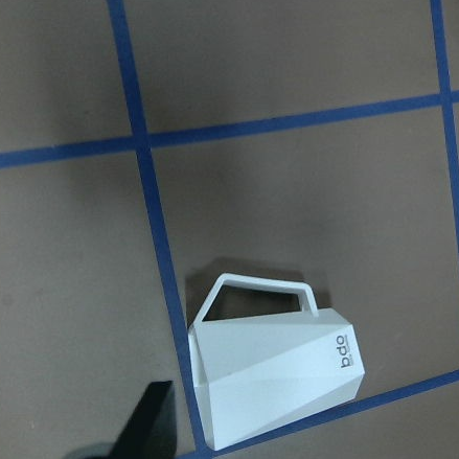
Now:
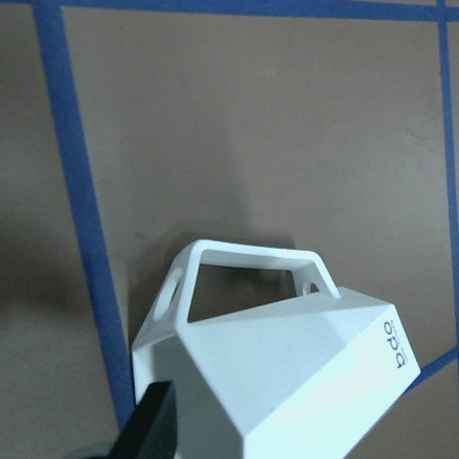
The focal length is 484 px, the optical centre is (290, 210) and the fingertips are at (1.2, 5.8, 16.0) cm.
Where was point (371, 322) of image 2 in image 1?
[326, 334]
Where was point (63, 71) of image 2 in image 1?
[151, 182]
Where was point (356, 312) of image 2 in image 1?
[318, 327]
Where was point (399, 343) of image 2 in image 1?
[349, 351]
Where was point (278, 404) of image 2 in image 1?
[235, 371]
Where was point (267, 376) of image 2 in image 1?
[235, 356]
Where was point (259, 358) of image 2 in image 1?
[235, 346]
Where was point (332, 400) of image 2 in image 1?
[278, 378]
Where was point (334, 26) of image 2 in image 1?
[335, 127]
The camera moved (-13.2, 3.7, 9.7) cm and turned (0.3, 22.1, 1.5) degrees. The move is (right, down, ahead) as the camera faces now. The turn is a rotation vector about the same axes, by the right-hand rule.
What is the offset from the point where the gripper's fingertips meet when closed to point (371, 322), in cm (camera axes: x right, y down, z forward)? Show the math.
In image 1: (326, 334)
Lens distortion: small
With the camera's turn undone = (326, 334) rotated by (-0.3, -22.1, -1.5) degrees = (138, 344)
Disparity in x = 138 - 371 = -233 px
Pixels from centre = 138 - 290 = -152 px
Depth = (focal length × move right - pixels from centre × move ahead) / disparity = (484 × (-13.2) - (-152) × 9.7) / (-233) = (-6388.8 - (-1474.4)) / (-233) = -4914.4 / (-233) = 21.1 cm
Right of the camera = (x - centre x) × depth / focal length = (371 - 290) × 21.1 / 484 = 3.5 cm
Down from the camera = (y - centre y) × depth / focal length = (322 - 210) × 21.1 / 484 = 4.9 cm
Offset = (right, down, depth) - fingertips = (3.5, 4.9, 21.1) - (1.2, 5.8, 16.0) = (2.3, -0.9, 5.1) cm
Is that point where the fingertips would close? no
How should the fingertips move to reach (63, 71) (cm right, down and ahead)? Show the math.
In image 1: (151, 182)
Lens distortion: small
With the camera's turn undone = (151, 182) rotated by (-0.3, -22.1, -1.5) degrees = (-91, 186)
Disparity in x = -91 - 63 = -154 px
Pixels from centre = -91 - 290 = -381 px
Depth = (focal length × move right - pixels from centre × move ahead) / disparity = (484 × (-13.2) - (-381) × 9.7) / (-154) = (-6388.8 - (-3695.7)) / (-154) = -2693.1 / (-154) = 17.5 cm
Right of the camera = (x - centre x) × depth / focal length = (63 - 290) × 17.5 / 484 = -8.2 cm
Down from the camera = (y - centre y) × depth / focal length = (71 - 210) × 17.5 / 484 = -5.0 cm
Offset = (right, down, depth) - fingertips = (-8.2, -5.0, 17.5) - (1.2, 5.8, 16.0) = (-9.4, -10.8, 1.5) cm
Is that point where the fingertips would close? no
